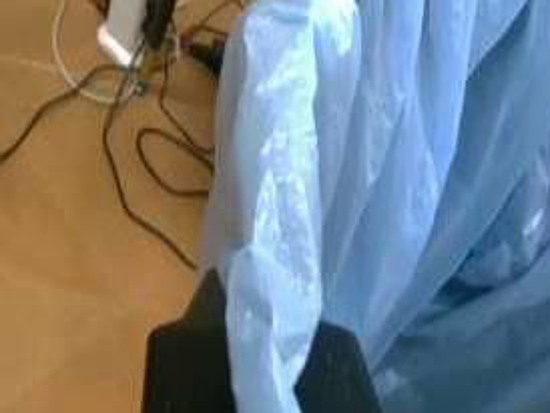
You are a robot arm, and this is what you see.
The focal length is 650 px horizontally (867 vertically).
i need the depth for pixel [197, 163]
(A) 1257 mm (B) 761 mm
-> (A)
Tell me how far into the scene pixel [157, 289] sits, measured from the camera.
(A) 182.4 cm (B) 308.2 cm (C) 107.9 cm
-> (C)
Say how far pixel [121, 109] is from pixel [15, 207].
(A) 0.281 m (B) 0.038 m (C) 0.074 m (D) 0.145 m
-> (A)
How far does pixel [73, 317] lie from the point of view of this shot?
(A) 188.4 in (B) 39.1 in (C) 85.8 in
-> (B)
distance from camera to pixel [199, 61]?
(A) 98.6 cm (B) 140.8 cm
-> (B)
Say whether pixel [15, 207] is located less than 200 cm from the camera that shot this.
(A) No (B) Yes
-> (B)
